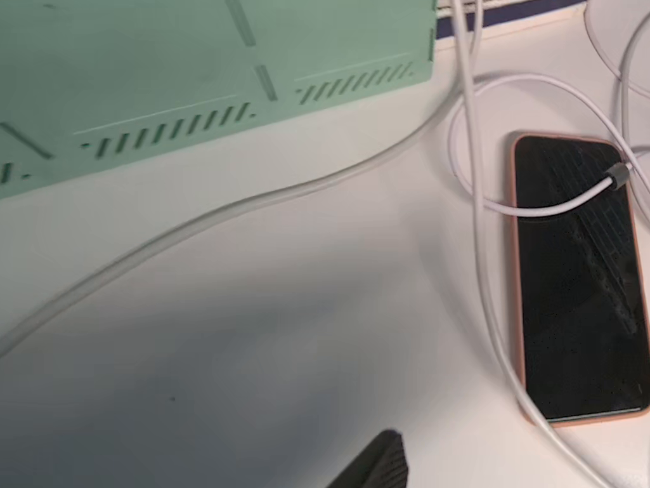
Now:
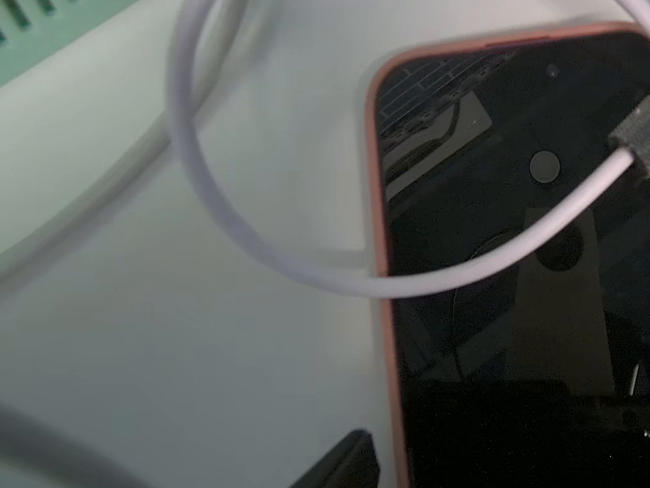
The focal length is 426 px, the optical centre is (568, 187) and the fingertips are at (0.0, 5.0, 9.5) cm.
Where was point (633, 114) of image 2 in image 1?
[612, 166]
